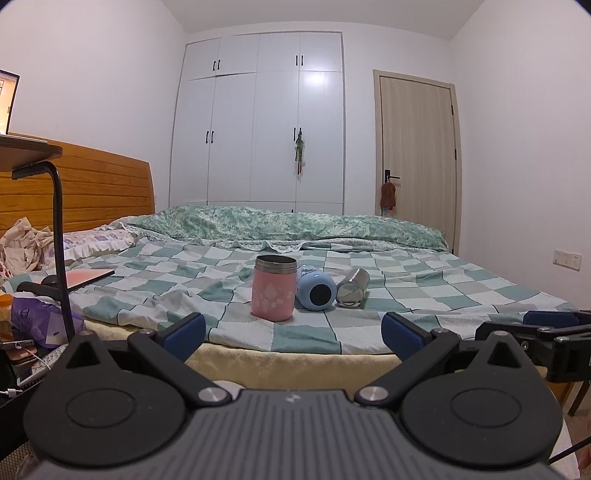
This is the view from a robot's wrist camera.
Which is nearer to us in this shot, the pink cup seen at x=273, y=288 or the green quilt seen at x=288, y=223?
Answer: the pink cup
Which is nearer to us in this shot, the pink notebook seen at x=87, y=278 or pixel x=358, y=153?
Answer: the pink notebook seen at x=87, y=278
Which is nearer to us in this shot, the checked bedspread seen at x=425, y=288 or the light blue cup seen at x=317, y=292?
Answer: the light blue cup
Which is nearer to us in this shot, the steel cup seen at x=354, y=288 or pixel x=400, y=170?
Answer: the steel cup seen at x=354, y=288
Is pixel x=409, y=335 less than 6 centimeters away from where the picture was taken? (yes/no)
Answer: no
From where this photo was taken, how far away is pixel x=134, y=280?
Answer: about 0.662 meters
